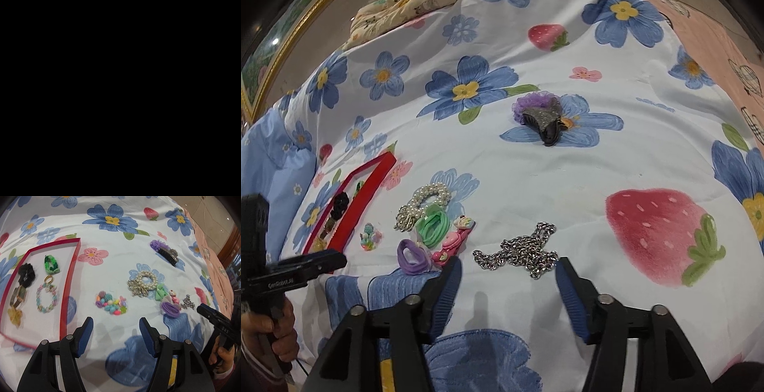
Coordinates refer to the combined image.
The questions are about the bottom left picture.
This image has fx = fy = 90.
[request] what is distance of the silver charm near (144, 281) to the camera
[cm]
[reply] 21.2 centimeters
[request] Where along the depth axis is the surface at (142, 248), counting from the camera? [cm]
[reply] 29.4 centimeters
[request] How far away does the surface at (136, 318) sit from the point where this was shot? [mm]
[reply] 159 millimeters
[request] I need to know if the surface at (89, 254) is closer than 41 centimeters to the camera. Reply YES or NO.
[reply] YES
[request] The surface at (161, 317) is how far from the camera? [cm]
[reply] 16.2 centimeters
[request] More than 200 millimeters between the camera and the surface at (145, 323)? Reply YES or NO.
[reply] NO
